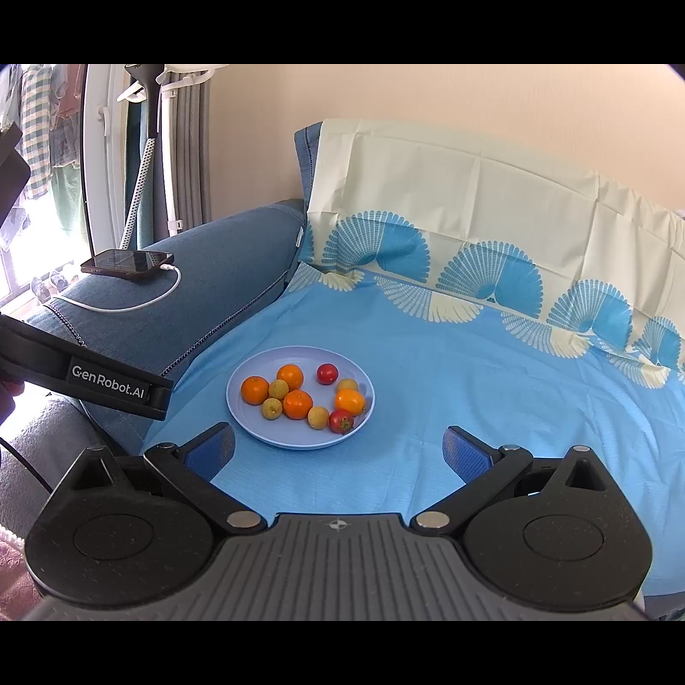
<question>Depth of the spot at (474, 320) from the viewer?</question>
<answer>646 millimetres.</answer>
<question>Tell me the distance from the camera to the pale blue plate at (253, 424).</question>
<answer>378 millimetres.</answer>
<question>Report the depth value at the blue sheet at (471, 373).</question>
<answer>507 millimetres.</answer>
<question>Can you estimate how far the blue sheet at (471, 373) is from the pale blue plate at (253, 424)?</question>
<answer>355 millimetres.</answer>
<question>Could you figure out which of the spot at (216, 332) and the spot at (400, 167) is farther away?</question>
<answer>The spot at (400, 167).</answer>
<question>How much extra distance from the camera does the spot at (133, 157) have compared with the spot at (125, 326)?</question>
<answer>354 millimetres.</answer>
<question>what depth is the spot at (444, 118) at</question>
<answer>627 millimetres.</answer>
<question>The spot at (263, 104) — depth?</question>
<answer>766 millimetres.</answer>
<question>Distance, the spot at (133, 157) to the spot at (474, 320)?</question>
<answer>1034 millimetres.</answer>
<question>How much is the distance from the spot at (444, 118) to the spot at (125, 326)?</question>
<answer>827 millimetres.</answer>
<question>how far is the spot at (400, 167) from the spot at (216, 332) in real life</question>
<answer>535 millimetres.</answer>
